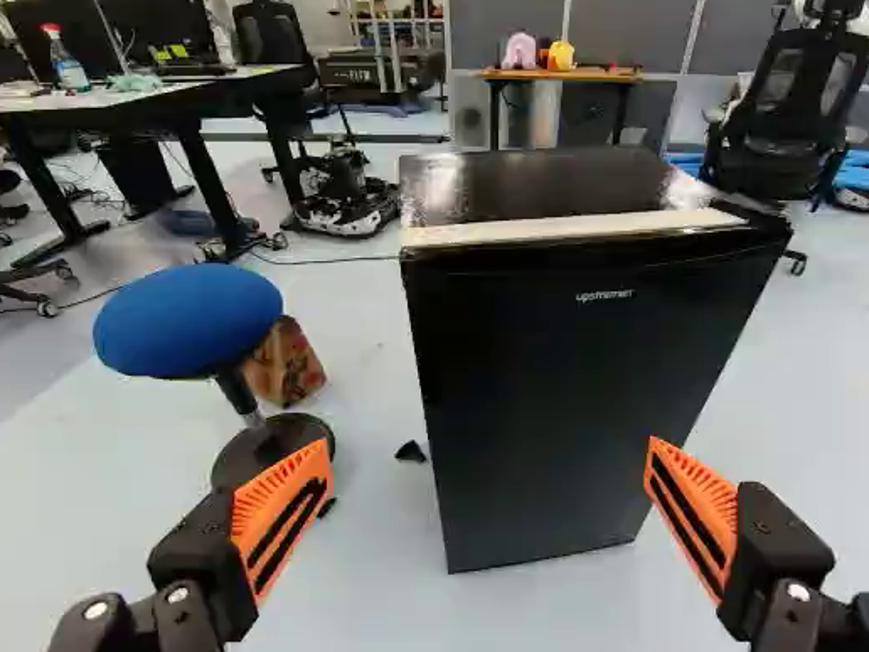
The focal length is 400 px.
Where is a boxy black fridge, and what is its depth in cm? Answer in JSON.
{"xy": [561, 379], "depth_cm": 56.2}
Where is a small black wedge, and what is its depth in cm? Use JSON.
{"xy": [411, 452], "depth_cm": 118.6}
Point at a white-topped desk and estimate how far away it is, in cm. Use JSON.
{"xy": [132, 101], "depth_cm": 124.3}
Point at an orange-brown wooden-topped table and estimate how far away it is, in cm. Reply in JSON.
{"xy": [603, 73], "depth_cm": 247.9}
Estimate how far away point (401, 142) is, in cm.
404.4
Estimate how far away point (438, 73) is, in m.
5.090
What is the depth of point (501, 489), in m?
0.725
